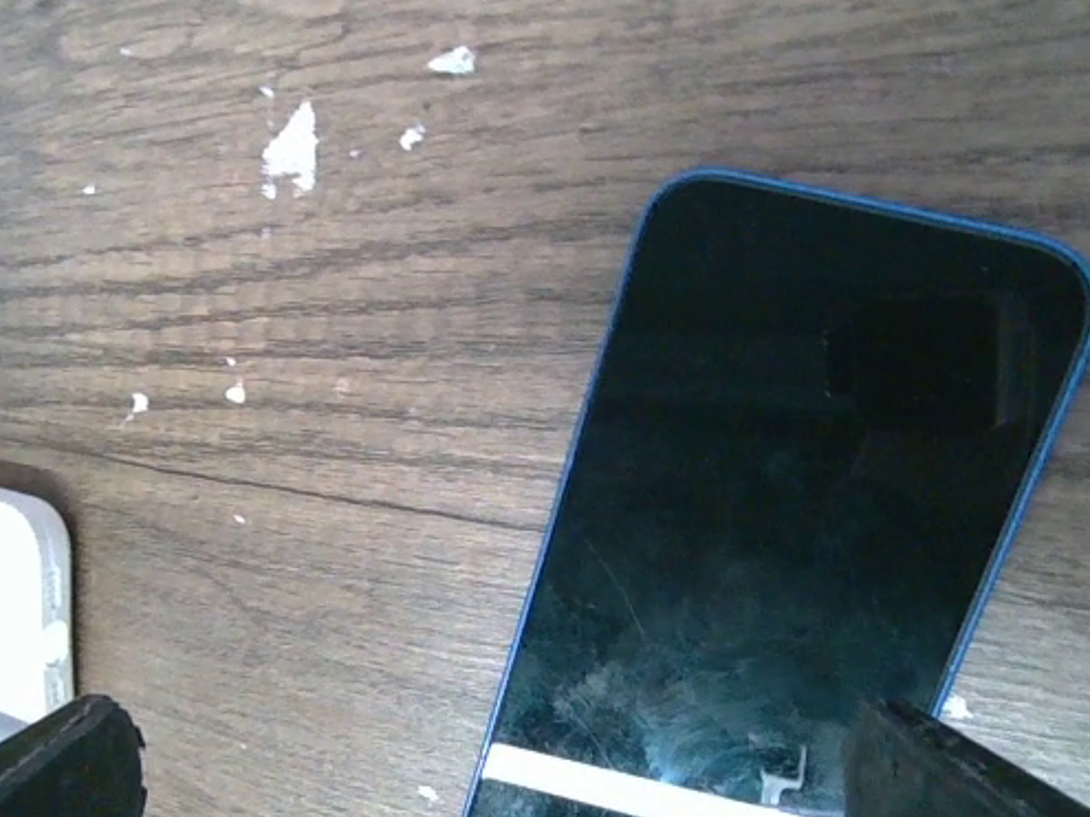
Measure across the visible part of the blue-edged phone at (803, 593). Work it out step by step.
Actual size: about 7.0 cm
Edge pixels: (553, 518), (966, 642)
Apparent size = sqrt((966 - 553)^2 + (642 - 518)^2) = 431 px
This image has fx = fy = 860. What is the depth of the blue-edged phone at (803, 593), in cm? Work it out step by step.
Distance = focal length * actual size / apparent size = 860 * 7.0 / 431 = 14.0 cm
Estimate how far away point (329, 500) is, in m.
0.197
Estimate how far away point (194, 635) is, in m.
0.220
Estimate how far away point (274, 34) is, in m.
0.191
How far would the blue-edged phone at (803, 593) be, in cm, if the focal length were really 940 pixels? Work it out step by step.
Distance = focal length * actual size / apparent size = 940 * 7.0 / 431 = 15.3 cm
